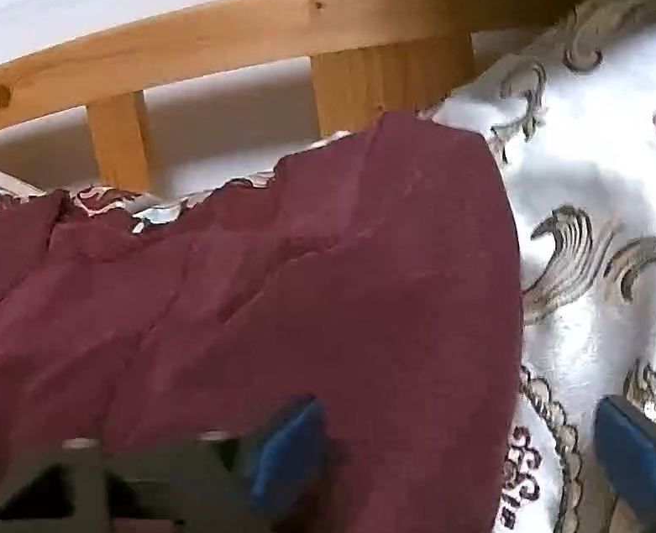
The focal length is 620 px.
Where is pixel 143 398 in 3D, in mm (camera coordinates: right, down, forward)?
(-74, 51, 236)

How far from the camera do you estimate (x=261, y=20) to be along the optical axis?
430mm

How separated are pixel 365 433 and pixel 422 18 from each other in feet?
1.074

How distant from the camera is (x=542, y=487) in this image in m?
0.172

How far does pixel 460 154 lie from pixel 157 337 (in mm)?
154

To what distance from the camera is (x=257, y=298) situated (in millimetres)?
242

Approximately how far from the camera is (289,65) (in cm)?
45.5

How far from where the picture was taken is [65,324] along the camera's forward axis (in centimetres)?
29.9

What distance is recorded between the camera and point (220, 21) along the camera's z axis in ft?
1.423

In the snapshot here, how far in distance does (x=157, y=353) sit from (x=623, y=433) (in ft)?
0.638

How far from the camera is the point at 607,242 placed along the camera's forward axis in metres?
0.203

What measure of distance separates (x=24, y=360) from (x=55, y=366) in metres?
0.025

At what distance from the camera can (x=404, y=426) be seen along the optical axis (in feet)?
0.604

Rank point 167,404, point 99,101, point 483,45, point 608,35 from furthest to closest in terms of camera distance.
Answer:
point 99,101
point 483,45
point 608,35
point 167,404

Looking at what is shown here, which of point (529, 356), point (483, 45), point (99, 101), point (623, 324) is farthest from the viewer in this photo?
point (99, 101)

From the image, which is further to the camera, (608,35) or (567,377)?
(608,35)

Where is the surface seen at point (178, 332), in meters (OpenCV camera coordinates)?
(-0.064, 0.028, 0.257)

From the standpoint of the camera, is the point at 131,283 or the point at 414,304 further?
the point at 131,283

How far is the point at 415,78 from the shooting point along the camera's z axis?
431 millimetres

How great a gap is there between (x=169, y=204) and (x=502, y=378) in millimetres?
331

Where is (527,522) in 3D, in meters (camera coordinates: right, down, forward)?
(0.057, 0.077, 0.168)

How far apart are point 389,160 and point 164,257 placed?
0.129m

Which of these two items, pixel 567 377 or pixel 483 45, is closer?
pixel 567 377
